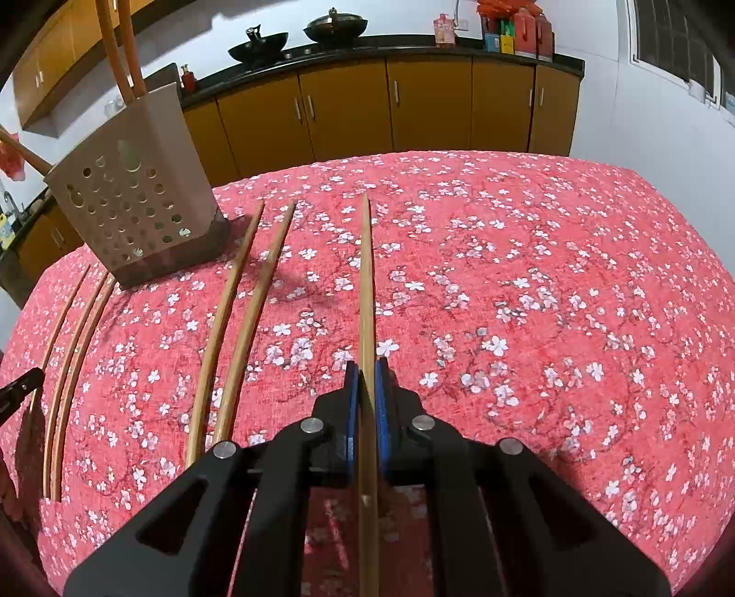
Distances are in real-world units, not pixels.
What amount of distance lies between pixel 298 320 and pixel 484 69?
145.1 cm

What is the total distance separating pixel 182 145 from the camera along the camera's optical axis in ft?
0.498

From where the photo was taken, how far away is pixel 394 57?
0.876 metres

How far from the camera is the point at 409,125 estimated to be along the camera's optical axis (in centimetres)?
114.1

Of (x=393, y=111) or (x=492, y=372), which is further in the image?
(x=393, y=111)

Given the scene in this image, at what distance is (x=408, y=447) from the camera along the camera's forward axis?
73 mm

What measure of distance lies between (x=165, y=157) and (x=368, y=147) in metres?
1.250

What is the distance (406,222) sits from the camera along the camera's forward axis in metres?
0.206

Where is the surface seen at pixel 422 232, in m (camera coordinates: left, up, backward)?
(-0.040, 0.047, -0.196)

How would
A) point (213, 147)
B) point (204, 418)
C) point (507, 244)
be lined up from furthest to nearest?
point (213, 147) > point (507, 244) > point (204, 418)

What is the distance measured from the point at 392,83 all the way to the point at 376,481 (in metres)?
1.339

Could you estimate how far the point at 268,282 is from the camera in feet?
0.579

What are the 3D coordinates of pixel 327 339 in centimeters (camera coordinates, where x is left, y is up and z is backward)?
(2.0, -2.1, -14.5)

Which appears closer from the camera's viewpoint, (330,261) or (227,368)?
(227,368)

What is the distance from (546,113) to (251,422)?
5.823 ft

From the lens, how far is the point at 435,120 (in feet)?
3.707

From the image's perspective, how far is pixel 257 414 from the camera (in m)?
0.120

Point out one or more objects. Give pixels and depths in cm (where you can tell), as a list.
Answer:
- holder [133,193]: 14.1 cm
- window [675,41]
